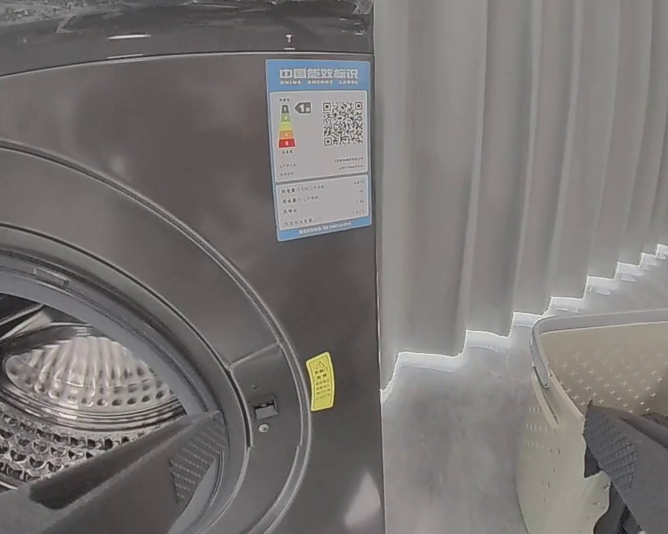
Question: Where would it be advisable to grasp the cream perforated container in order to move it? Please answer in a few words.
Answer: By its upper rim.

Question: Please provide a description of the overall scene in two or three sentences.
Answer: A dark front-loading washing machine with its round opening exposed stands on the left, bearing a blue and white energy label and a small yellow sticker. A cream perforated basket stands on the grey floor to the right, in front of a pleated grey curtain. Dark textured gripper fingers extend into the view near the bottom.

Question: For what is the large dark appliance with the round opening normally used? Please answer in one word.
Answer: Washing

Question: What's the depth of the cream laundry basket near [635, 366] in this frame in m? Roughly is fine.
Answer: approximately 0.57 m

